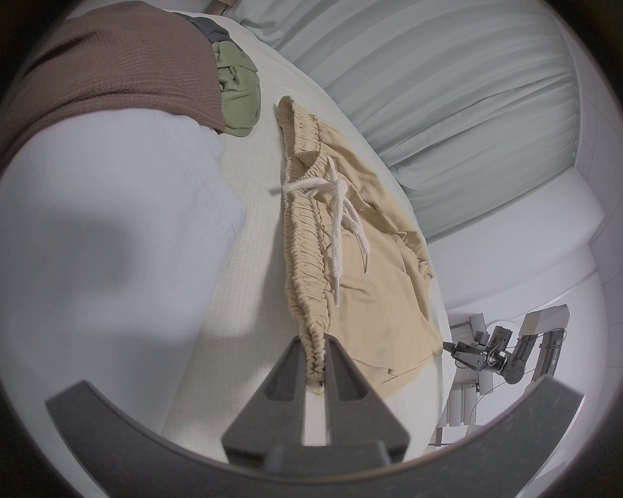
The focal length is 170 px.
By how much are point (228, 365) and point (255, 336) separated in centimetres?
2.0

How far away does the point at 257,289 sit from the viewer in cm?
9.2

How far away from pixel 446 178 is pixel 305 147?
166.8cm

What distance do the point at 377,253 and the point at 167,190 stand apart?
216 mm

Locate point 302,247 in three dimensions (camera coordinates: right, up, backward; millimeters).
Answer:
(-6, 1, -107)

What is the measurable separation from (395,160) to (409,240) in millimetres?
1190

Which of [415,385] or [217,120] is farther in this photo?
[415,385]

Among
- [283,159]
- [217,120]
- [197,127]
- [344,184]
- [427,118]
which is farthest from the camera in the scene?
[427,118]

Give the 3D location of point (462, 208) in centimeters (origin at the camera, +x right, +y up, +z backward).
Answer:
(167.1, 44.9, -144.2)

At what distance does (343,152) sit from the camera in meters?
0.170

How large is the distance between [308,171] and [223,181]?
0.074 meters

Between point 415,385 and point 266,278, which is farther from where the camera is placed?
point 415,385

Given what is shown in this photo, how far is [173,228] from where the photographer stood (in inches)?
1.95

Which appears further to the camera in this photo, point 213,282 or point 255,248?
point 255,248

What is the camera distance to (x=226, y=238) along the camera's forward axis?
0.252ft

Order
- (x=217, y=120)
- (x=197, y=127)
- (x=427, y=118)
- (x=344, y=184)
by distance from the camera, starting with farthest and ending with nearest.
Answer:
(x=427, y=118), (x=344, y=184), (x=217, y=120), (x=197, y=127)

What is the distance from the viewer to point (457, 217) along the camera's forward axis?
1560 mm

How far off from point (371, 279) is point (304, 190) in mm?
111

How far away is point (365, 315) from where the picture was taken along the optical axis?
0.136m

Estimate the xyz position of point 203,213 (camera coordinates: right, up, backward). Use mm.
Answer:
(-46, 15, -63)

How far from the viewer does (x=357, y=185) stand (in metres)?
0.183

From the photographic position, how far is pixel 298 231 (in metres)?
0.112

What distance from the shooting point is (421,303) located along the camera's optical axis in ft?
0.960
